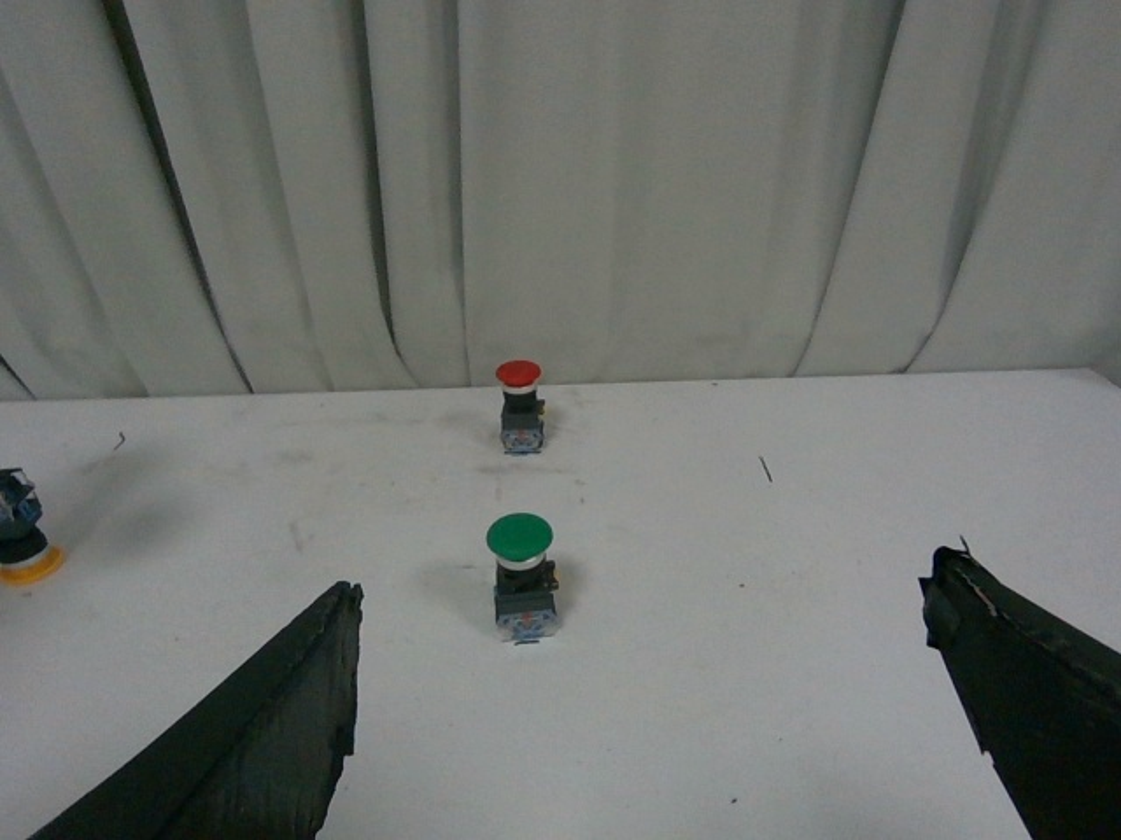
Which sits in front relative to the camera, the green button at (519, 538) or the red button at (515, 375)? The green button
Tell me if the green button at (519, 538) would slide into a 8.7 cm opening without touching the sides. Yes
